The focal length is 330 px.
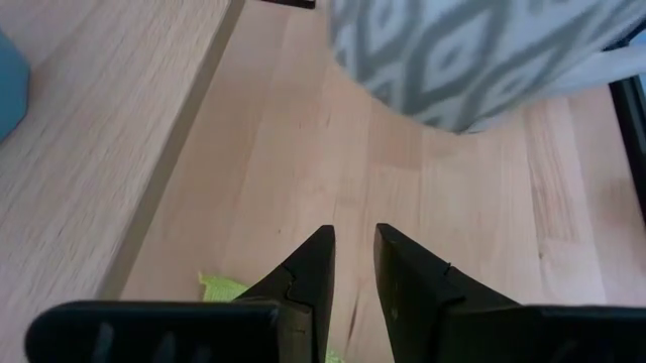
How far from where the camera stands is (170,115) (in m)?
0.114

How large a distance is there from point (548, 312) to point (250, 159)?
252 mm

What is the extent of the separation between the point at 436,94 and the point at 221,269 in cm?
20.3

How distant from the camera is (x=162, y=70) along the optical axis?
0.121 meters

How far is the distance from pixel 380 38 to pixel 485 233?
0.222 meters

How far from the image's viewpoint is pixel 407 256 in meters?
0.079

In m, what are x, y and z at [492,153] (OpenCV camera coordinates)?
(0.144, -0.027, 0.282)

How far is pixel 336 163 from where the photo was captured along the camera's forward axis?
0.271m

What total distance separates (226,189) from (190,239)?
1.82 inches

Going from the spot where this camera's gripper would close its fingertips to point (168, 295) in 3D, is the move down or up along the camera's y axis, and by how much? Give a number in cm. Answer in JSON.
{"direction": "down", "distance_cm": 5.8}

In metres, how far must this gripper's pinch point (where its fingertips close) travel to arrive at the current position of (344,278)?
0.134

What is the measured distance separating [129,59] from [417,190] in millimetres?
212

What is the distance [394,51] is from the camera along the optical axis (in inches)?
2.91

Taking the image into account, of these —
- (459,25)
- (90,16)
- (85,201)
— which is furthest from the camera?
(90,16)

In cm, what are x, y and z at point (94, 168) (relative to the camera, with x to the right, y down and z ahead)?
(-7.4, -0.5, 10.4)

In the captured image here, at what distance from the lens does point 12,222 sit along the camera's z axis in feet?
0.314

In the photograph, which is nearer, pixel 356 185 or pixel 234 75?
pixel 356 185

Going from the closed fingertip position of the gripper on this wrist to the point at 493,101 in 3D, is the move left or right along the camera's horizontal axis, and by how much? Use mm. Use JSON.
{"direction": "right", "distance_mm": 30}

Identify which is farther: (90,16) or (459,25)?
(90,16)

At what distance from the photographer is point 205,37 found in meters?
0.129

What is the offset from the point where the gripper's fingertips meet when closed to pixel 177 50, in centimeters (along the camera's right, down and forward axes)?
(-6.8, -7.1, 1.6)

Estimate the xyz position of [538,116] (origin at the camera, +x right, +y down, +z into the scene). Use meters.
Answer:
(0.197, -0.063, 0.300)

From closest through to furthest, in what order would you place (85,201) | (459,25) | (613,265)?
(459,25) → (85,201) → (613,265)

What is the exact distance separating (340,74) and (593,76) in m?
0.249

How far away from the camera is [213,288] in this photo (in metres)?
0.224

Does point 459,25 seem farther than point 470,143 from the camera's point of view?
No

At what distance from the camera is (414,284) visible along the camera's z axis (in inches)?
2.70
